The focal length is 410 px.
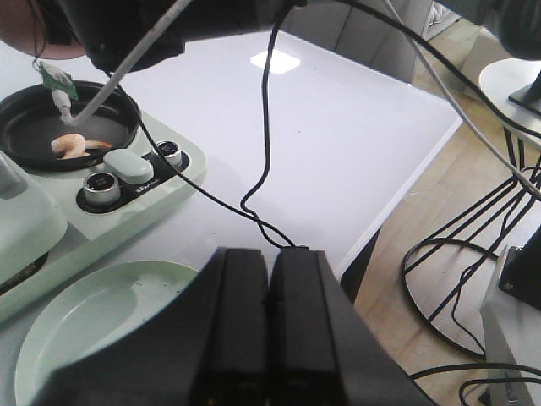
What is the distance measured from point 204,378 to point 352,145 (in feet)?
2.027

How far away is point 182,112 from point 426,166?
39.7 centimetres

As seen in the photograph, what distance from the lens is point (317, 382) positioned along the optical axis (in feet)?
0.228

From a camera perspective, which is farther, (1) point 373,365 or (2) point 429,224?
(2) point 429,224

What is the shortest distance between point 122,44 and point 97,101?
0.172ft

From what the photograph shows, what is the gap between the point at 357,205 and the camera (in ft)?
1.844

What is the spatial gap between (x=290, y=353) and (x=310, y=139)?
0.598 meters

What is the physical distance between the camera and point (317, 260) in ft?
0.345

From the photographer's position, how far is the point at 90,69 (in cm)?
72.8

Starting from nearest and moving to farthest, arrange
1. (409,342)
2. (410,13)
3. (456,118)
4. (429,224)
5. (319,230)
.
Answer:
(319,230), (456,118), (410,13), (409,342), (429,224)

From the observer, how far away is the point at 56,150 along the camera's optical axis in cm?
46.7

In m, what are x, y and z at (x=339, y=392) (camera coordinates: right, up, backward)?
(0.011, -0.033, -0.067)

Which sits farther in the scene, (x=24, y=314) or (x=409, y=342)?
(x=409, y=342)

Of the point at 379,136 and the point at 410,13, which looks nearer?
the point at 379,136

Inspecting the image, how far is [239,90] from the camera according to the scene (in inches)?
29.34

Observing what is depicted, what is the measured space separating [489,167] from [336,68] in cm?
146.5

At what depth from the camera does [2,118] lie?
0.486 metres

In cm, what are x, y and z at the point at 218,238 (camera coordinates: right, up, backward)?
(-6.2, -6.4, -48.7)

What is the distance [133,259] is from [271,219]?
6.67 inches

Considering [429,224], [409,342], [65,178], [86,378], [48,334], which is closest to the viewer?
[86,378]

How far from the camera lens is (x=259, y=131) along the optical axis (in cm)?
65.6

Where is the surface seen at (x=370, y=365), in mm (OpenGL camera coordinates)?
(17, -31, -70)

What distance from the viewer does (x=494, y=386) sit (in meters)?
0.445
